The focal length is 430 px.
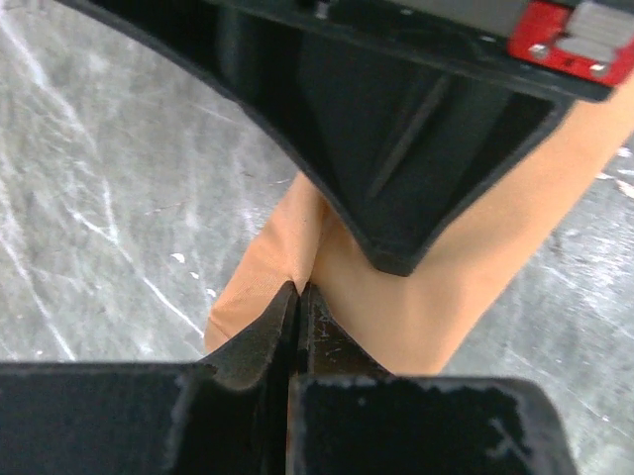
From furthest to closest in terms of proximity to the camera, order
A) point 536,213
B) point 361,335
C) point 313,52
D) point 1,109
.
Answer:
point 1,109
point 361,335
point 536,213
point 313,52

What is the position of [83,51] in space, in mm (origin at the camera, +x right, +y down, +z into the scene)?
(-96, -77, 176)

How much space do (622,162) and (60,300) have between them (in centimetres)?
25.1

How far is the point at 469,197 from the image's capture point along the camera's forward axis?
0.347ft

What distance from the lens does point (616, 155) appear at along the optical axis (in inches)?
4.95

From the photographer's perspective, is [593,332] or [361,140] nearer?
[361,140]

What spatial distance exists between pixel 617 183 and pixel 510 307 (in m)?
0.05

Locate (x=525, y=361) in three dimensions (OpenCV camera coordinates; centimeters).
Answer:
(7.5, 4.4, 15.1)

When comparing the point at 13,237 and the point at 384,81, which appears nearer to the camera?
the point at 384,81

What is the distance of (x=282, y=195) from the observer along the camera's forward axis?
16.5 centimetres

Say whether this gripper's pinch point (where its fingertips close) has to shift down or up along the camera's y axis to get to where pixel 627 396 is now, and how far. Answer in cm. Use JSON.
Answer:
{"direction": "down", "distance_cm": 3.6}

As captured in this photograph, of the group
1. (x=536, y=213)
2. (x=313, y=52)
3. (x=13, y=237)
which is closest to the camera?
(x=313, y=52)

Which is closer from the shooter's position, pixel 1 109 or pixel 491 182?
pixel 491 182

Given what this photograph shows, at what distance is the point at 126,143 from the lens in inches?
7.17

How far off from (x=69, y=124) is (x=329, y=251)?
0.13 m

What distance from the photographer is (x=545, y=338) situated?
147 millimetres

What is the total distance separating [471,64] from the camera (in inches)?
2.53

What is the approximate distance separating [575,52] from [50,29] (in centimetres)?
20.0

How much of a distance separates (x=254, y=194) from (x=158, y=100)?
54 mm

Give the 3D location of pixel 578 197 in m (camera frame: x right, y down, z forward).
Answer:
(0.081, -0.012, 0.130)

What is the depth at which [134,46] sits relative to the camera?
0.17m

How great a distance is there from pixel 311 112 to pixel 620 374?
0.14m

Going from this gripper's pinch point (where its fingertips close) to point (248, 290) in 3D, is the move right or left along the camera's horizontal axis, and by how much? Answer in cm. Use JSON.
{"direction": "left", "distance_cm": 2.1}

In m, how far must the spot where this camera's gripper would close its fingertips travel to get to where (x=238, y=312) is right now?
0.03

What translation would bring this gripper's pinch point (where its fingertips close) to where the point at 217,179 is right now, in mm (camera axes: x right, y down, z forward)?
(-35, -42, 23)

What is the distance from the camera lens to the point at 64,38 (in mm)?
178

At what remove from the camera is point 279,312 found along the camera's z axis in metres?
0.11
